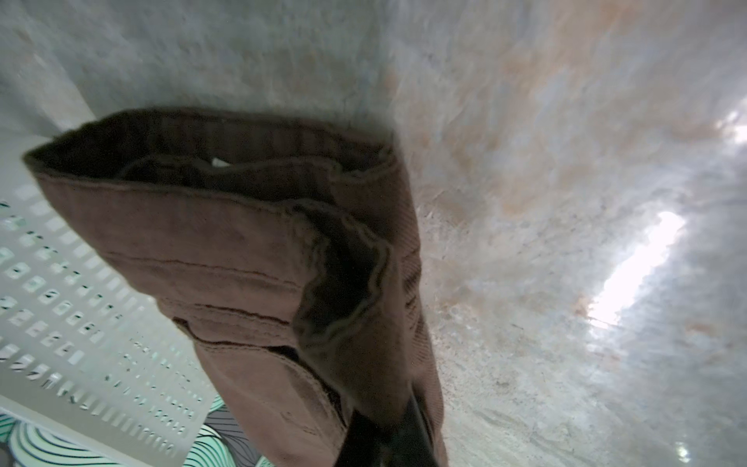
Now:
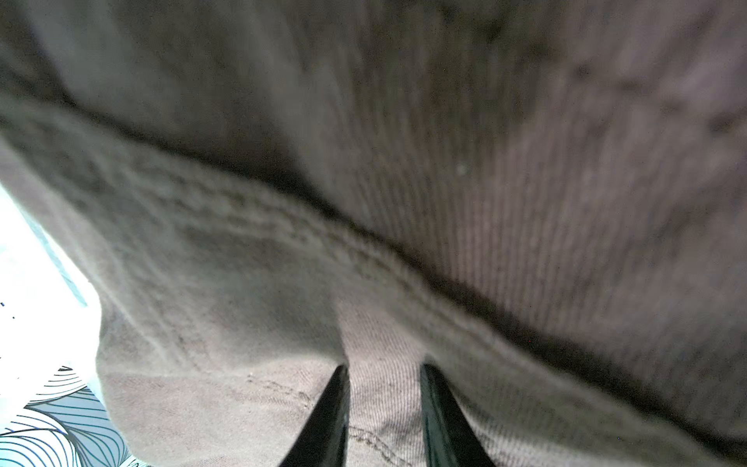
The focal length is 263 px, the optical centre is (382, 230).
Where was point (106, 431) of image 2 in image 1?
[243, 435]
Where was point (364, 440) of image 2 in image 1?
hidden
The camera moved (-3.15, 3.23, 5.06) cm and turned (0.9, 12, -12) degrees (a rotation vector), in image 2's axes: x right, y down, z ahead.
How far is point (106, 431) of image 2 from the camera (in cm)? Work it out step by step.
In image 1: (243, 435)
Lens distortion: small, but non-square pixels can throw off triangulation
Estimated depth ≈ 56.8 cm
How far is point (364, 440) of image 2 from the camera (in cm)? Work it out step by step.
In image 1: hidden, so can't triangulate
Estimated depth ≈ 11.9 cm
